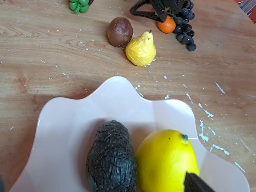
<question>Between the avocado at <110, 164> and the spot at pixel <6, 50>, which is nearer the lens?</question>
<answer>the avocado at <110, 164></answer>
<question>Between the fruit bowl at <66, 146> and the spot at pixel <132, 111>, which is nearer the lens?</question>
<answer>the fruit bowl at <66, 146></answer>
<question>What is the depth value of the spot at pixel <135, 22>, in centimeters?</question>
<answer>Roughly 45.7 cm from the viewpoint.</answer>
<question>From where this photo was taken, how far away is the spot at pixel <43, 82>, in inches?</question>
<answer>10.6 in or so.</answer>
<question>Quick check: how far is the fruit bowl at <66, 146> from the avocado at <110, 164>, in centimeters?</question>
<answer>I'd say 5.7 cm.</answer>
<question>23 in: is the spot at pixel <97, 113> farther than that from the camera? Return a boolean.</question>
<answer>False</answer>
